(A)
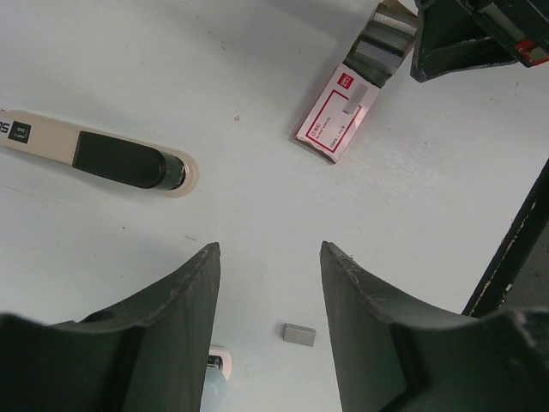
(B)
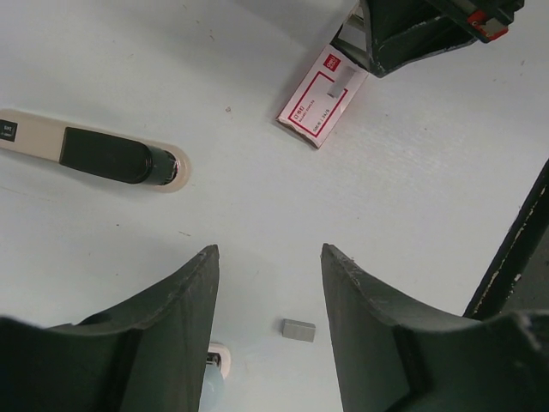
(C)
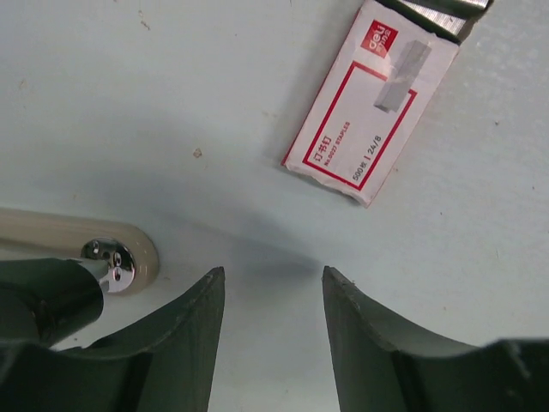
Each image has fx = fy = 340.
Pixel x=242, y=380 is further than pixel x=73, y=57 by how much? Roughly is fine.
5 centimeters
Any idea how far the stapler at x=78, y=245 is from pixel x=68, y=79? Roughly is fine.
8 centimeters
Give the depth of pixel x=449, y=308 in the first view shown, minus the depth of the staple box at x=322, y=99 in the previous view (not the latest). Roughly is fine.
4 centimeters
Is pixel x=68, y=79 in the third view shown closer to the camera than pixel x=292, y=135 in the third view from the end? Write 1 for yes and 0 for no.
1
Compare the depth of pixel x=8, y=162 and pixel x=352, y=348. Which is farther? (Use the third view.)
pixel x=8, y=162
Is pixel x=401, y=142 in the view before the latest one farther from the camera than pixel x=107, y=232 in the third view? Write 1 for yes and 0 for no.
1
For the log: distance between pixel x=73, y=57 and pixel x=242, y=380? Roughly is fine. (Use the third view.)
18 centimeters
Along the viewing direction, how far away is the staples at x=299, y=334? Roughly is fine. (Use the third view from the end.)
28 centimeters
